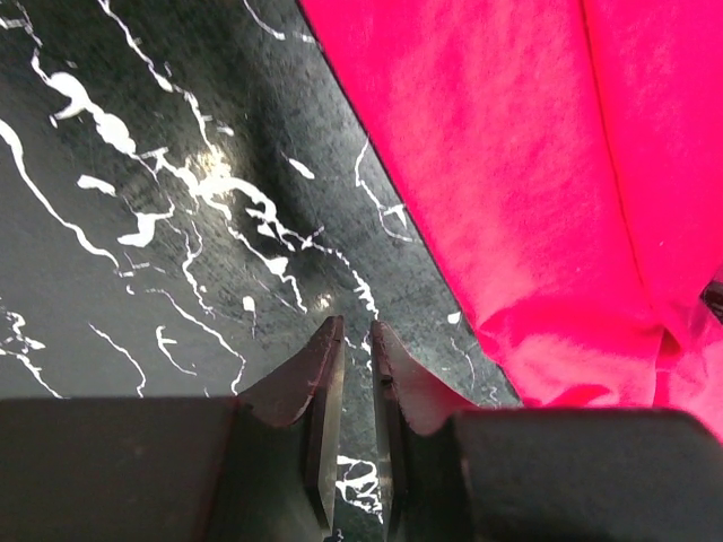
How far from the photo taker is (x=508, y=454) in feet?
0.106

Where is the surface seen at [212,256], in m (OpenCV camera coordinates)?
(-0.057, -0.007, 0.166)

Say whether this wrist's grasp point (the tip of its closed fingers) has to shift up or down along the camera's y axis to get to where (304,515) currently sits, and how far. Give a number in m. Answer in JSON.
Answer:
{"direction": "down", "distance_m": 0.024}

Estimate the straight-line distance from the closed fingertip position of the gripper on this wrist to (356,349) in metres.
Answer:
0.051

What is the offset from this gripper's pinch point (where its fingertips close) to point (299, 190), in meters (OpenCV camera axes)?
(-0.021, -0.050, 0.011)

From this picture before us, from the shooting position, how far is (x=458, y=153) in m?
0.158

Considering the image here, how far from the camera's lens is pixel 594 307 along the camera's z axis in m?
0.198

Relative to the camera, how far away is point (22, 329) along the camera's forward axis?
16.7 cm

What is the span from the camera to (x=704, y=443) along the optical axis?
0.107ft

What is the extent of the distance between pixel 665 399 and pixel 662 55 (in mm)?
176

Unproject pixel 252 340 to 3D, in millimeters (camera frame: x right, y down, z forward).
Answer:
(-47, 28, 187)

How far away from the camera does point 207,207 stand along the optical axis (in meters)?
0.157

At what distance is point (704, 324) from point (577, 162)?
0.383 feet

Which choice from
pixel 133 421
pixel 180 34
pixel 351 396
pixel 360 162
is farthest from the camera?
pixel 351 396

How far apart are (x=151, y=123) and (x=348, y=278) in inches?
3.51

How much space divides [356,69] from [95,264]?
116 millimetres

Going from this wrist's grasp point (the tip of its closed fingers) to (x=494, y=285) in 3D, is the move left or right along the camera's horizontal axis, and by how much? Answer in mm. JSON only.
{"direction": "right", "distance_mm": 58}

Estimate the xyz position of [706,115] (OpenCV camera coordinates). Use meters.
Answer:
(0.126, -0.059, 0.160)

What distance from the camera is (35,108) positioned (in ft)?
0.438

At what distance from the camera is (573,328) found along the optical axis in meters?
0.200

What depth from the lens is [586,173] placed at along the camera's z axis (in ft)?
0.549

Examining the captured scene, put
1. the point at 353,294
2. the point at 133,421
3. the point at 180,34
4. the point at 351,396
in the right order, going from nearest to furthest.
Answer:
the point at 133,421 → the point at 180,34 → the point at 353,294 → the point at 351,396

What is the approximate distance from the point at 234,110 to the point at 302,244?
5.3cm

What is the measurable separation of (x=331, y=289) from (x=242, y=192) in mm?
53

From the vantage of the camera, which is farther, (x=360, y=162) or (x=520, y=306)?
(x=520, y=306)

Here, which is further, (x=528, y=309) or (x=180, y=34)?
(x=528, y=309)

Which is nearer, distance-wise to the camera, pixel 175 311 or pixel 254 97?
pixel 254 97
